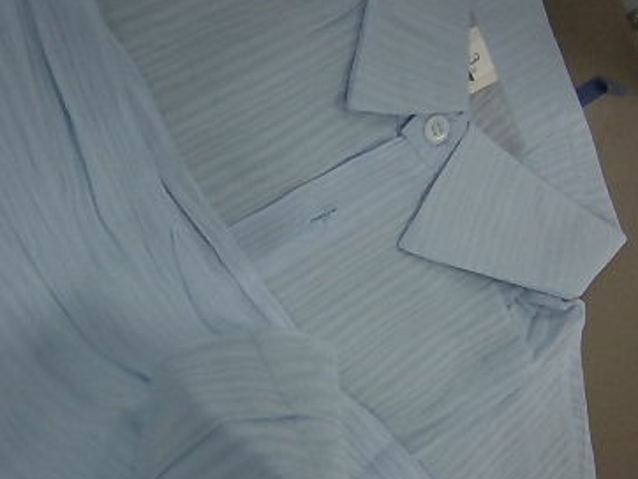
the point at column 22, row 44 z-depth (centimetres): 25.5
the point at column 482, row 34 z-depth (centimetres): 36.1
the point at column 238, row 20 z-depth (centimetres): 29.9
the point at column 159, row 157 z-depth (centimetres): 28.3
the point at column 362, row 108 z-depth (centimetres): 32.7
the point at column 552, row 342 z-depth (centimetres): 38.8
